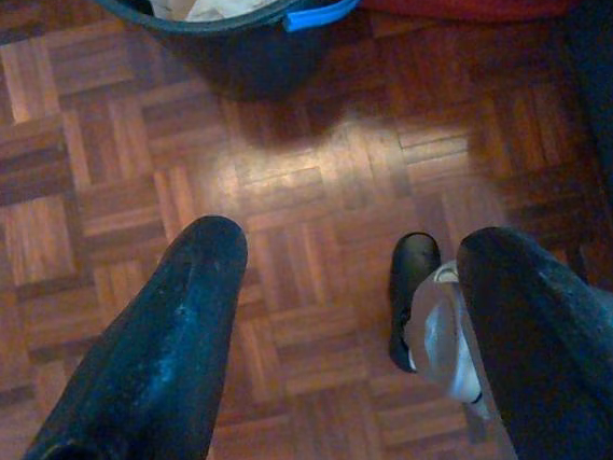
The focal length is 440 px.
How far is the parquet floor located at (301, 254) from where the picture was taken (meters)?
0.619 m
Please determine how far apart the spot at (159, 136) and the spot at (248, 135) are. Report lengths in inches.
5.1 in
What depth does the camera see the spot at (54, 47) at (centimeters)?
64.0 cm
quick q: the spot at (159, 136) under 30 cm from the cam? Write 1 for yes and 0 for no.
0
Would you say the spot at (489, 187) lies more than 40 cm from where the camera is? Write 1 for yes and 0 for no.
1
